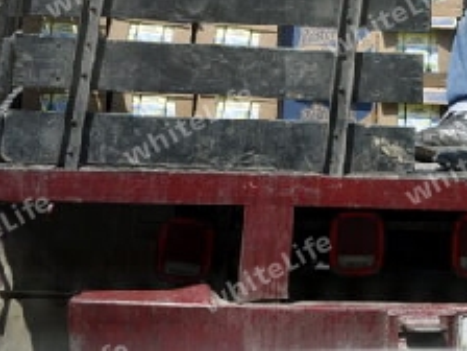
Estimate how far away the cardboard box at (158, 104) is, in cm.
473.4
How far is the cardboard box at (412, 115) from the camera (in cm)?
529.3
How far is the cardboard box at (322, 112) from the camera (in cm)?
531.2
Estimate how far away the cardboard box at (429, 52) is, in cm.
541.4
